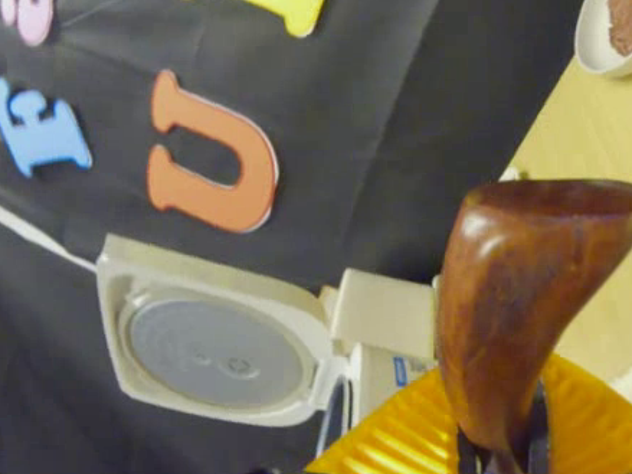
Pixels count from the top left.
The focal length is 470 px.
In the comparison between the point at x=495, y=139 and the spoon seen at x=529, y=293, the closer to the camera is the spoon seen at x=529, y=293.
The point at x=267, y=402 and the point at x=220, y=432 differ in depth, and the closer of them is the point at x=267, y=402.
Between the point at x=383, y=320 and the point at x=189, y=297, the one that comes first in depth is the point at x=189, y=297.
Going straight from the lid seen at x=218, y=349 to the point at x=267, y=402 covers 11.2cm.
